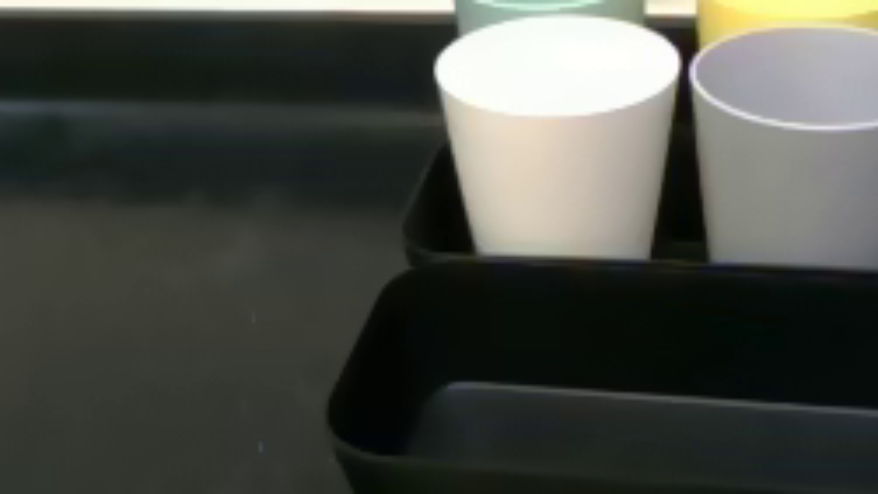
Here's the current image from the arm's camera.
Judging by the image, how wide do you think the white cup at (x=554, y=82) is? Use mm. About 66 mm across.
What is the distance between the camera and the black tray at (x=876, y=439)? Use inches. Its depth is about 13.1 in.
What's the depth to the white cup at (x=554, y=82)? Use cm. 37.7 cm, roughly.
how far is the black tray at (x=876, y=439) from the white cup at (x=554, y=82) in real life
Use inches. Around 6.0 in, point to point.
